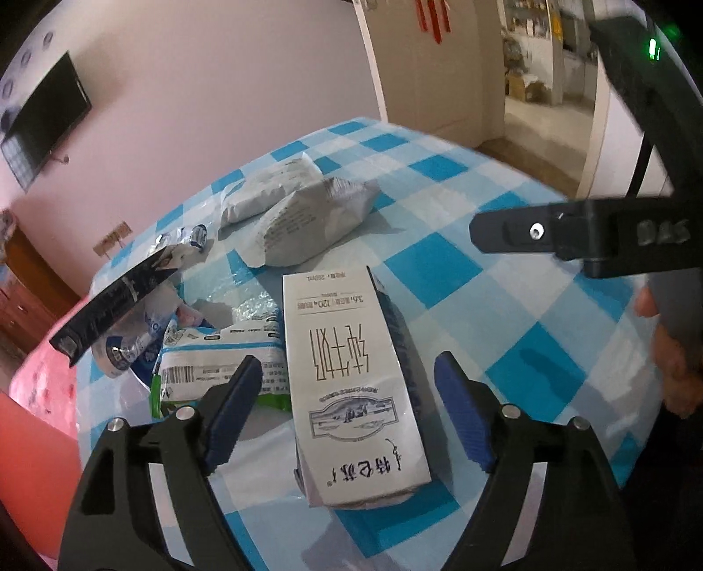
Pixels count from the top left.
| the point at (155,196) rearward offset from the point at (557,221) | 109.1 cm. |
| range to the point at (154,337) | 15.4 cm. |
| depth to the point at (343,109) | 122.8 cm. |
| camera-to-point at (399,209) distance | 24.4 cm. |
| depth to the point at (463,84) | 102.7 cm. |
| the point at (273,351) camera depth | 15.3 cm. |
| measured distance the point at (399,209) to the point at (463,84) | 138.4 cm. |
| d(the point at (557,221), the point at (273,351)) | 15.5 cm. |
